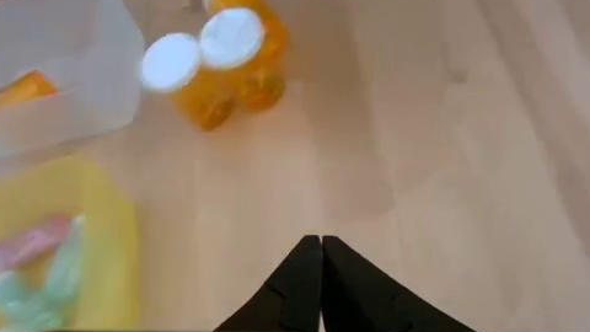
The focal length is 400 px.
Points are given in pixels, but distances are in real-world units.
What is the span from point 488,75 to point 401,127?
7.1cm

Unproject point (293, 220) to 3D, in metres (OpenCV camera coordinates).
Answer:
(-0.001, 0.038, 0.275)

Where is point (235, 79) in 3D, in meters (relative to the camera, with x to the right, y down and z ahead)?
(-0.041, -0.060, 0.278)

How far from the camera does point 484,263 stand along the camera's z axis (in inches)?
9.20

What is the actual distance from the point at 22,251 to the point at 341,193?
0.250 metres

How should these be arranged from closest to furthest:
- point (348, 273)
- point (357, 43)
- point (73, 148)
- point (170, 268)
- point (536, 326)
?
point (348, 273)
point (536, 326)
point (170, 268)
point (357, 43)
point (73, 148)

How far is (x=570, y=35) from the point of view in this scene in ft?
0.928

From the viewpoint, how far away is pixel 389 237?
254 mm

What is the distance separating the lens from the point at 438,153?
27.0cm

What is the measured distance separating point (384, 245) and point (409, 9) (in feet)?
0.638

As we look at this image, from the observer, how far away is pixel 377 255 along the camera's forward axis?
0.824 feet

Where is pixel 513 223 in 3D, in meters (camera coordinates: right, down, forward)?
(0.131, 0.035, 0.240)

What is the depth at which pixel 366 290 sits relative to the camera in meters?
0.072

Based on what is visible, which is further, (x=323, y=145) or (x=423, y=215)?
(x=323, y=145)

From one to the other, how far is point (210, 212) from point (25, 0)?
0.292 metres

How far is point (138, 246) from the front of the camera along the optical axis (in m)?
0.298

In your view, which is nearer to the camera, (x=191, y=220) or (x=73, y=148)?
(x=191, y=220)

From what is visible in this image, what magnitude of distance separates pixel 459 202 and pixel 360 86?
11.3cm

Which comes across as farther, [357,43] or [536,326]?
[357,43]

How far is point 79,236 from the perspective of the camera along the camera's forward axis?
28.5cm

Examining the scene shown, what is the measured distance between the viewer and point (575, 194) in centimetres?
23.8

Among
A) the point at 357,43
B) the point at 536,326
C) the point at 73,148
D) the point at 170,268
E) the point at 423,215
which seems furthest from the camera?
the point at 73,148

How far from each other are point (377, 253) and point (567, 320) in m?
0.105
